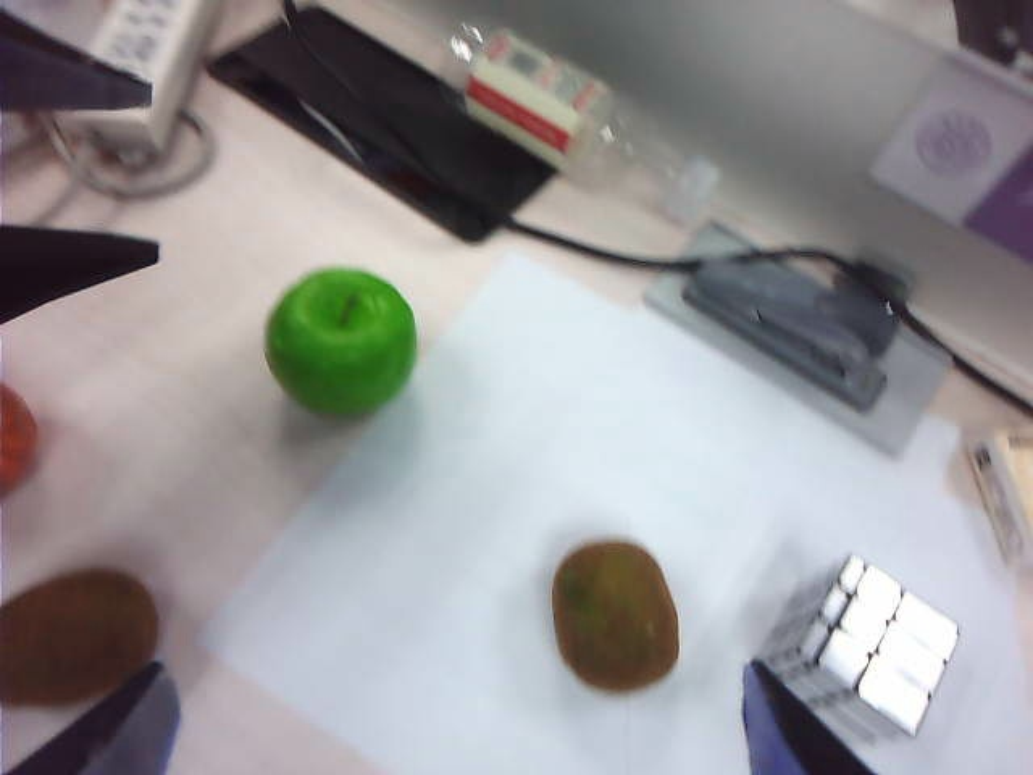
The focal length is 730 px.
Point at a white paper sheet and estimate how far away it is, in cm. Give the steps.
Pixel: (565, 418)
Endpoints: (296, 516), (982, 516)
Size in the image = 982 - 296 = 686 px
Physical size ~ 39.0 cm
Depth = focal length * physical size / size in the image = 730 * 39.0 / 686 = 41.5 cm
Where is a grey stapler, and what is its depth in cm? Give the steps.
Pixel: (827, 331)
Endpoints: (725, 263), (875, 358)
Size in the image = sqrt((875 - 725)**2 + (358 - 263)**2) = 178 px
Physical size ~ 10.4 cm
Depth = focal length * physical size / size in the image = 730 * 10.4 / 178 = 42.7 cm
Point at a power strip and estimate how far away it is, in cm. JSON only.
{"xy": [152, 39], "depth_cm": 50.9}
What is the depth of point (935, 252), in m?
0.451
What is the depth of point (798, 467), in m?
0.435
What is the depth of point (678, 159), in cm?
48.8
